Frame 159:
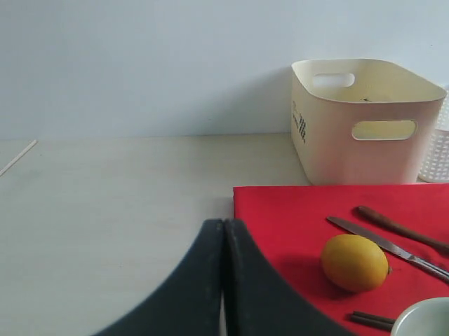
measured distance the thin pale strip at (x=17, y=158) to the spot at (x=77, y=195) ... 19.8 centimeters
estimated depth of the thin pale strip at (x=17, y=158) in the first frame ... 62.2 centimeters
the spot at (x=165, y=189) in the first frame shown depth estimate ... 51.2 centimeters
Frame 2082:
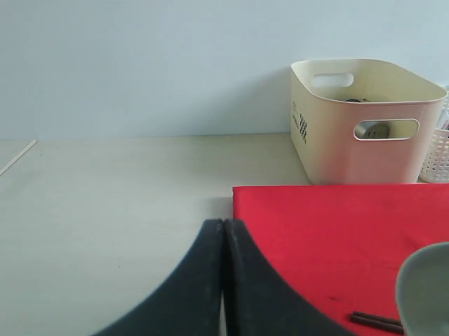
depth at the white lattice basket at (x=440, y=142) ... 43.9 centimeters
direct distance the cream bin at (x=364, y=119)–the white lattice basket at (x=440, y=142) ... 13.4 centimeters
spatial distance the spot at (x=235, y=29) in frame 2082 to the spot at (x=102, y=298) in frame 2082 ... 42.9 centimeters
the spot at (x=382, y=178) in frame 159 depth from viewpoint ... 44.9 centimeters
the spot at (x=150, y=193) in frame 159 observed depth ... 50.4 centimeters
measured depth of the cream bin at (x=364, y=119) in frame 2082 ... 38.1 centimeters
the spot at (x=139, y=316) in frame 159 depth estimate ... 6.3 centimeters
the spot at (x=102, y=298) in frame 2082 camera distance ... 32.3 centimeters
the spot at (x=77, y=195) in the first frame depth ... 50.8 centimeters
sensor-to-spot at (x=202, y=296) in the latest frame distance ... 7.1 centimeters
